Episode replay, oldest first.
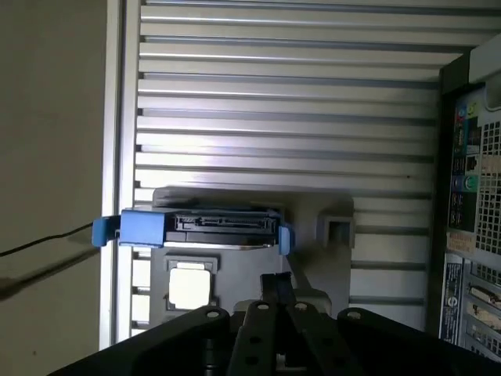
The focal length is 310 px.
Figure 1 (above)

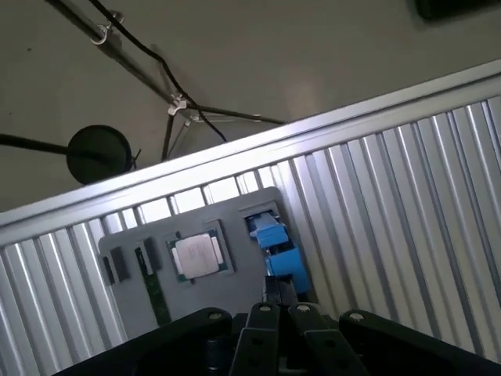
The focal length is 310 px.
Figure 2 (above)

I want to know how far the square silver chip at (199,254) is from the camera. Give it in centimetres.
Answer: Maybe 32.7 cm.
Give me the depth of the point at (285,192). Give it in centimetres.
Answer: 35.0 cm, roughly.
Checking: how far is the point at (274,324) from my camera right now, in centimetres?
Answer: I'd estimate 9.8 cm.
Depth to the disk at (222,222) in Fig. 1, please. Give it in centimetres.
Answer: Roughly 19.2 cm.
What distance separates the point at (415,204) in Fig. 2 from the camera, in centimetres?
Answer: Close to 34.5 cm.
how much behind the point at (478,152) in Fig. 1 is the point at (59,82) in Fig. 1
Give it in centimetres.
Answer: My estimate is 87.1 cm.
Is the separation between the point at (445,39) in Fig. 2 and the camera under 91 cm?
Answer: no
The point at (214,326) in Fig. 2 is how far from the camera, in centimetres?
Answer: It's about 9.9 cm away.
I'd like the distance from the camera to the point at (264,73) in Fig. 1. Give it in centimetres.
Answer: Roughly 34.2 cm.
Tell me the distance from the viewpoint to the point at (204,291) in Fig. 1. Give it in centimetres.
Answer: 33.3 cm from the camera.
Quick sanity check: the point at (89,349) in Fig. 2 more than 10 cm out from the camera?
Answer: yes
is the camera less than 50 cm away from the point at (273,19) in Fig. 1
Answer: yes
